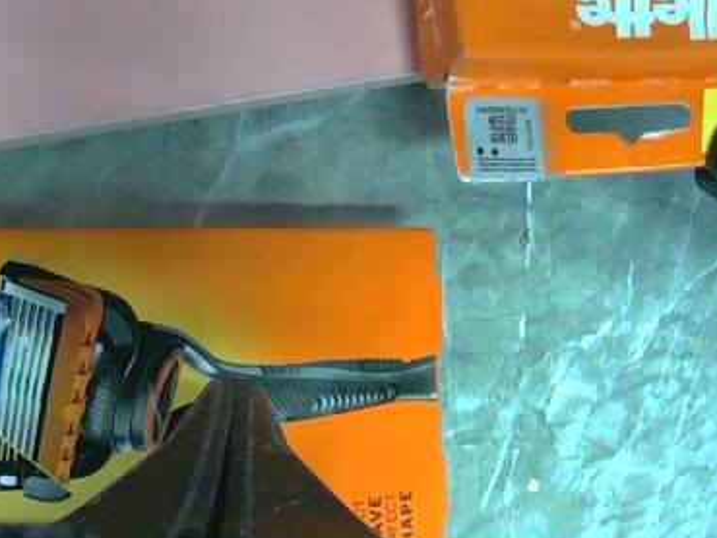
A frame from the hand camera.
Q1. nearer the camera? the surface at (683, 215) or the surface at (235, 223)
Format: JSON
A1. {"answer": "surface at (235, 223)"}

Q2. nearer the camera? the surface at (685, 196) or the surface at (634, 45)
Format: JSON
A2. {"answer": "surface at (634, 45)"}

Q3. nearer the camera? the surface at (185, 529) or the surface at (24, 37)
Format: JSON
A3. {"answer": "surface at (185, 529)"}

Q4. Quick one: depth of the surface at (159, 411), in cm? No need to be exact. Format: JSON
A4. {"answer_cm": 17}

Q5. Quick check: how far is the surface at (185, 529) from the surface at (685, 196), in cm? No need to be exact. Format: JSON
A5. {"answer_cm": 29}

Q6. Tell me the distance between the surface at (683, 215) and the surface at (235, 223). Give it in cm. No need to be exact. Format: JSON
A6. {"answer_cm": 19}

